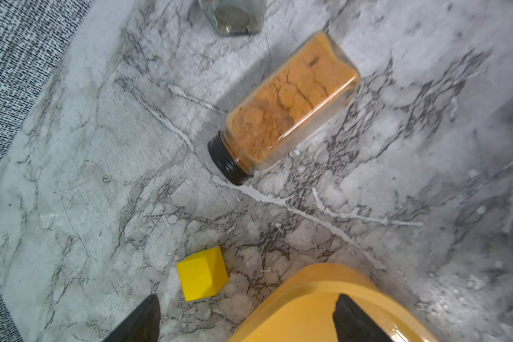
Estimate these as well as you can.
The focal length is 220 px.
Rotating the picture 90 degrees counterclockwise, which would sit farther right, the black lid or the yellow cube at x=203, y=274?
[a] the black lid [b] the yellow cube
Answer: b
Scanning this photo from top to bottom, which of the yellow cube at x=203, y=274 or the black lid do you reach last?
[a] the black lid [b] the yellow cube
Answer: b
